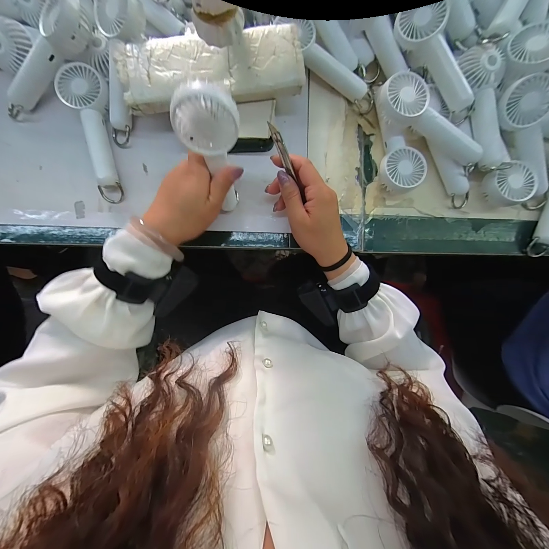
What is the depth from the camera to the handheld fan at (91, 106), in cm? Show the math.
Edge pixels: (62, 64), (122, 201)
True size across the line of sight ~ 19.2 cm
Size in pixels = sqrt((122 - 62)**2 + (201 - 64)**2) = 150 px
Focal length ~ 240 px
Depth = focal length * true size / size in pixels = 240 * 19.2 / 150 = 30.7 cm
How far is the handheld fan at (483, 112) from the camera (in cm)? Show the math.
Edge pixels: (476, 44), (500, 165)
True size across the line of sight ~ 15.3 cm
Size in pixels = sqrt((500 - 476)**2 + (165 - 44)**2) = 123 px
Depth = focal length * true size / size in pixels = 240 * 15.3 / 123 = 29.9 cm
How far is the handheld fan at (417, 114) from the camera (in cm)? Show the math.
Edge pixels: (391, 76), (468, 166)
True size across the line of sight ~ 14.7 cm
Size in pixels = sqrt((468 - 391)**2 + (166 - 76)**2) = 118 px
Depth = focal length * true size / size in pixels = 240 * 14.7 / 118 = 29.9 cm
